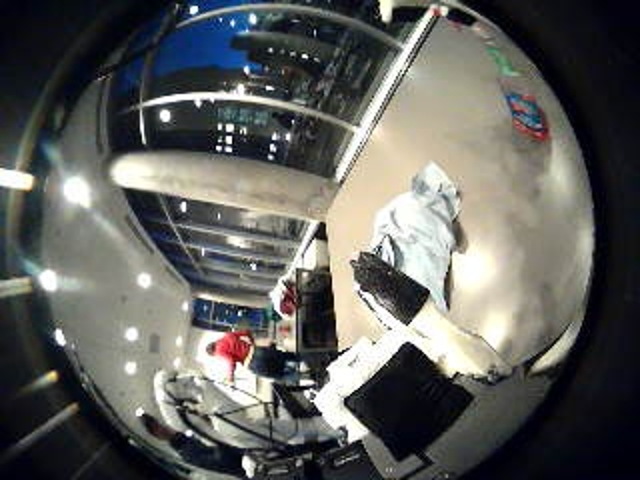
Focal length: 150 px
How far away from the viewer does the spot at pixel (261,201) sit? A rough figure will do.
1.7 meters
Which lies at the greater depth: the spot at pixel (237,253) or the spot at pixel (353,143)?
The spot at pixel (237,253)
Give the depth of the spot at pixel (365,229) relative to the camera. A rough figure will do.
0.6 meters
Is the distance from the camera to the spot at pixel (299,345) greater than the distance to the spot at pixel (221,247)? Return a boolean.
False
